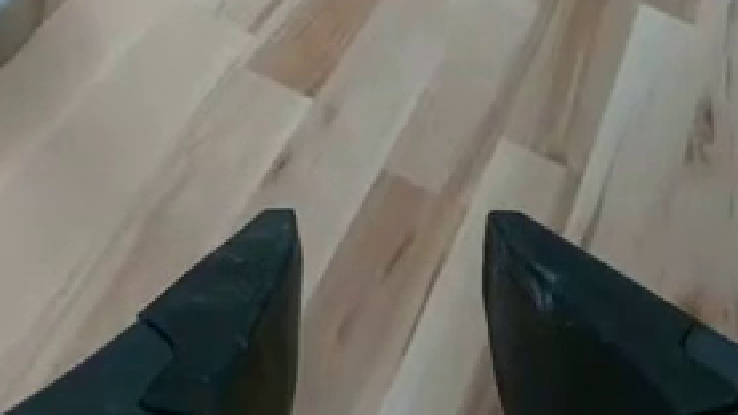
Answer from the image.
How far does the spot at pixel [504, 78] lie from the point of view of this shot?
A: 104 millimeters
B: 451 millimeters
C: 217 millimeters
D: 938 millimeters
B

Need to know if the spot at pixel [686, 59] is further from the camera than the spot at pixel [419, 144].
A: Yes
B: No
A

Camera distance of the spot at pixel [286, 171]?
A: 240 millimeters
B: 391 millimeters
B

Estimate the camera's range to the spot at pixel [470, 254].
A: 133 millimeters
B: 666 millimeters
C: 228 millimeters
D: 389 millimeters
D

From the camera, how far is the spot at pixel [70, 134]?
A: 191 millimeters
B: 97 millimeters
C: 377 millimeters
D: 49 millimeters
C

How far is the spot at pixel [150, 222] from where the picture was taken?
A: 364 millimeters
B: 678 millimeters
A

